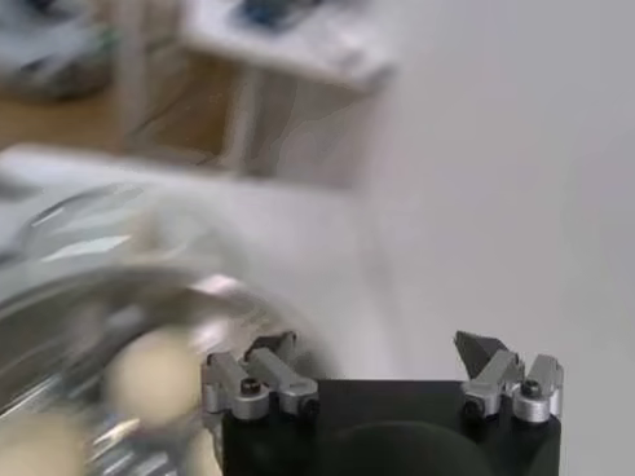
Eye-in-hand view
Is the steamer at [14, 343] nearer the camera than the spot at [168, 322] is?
yes
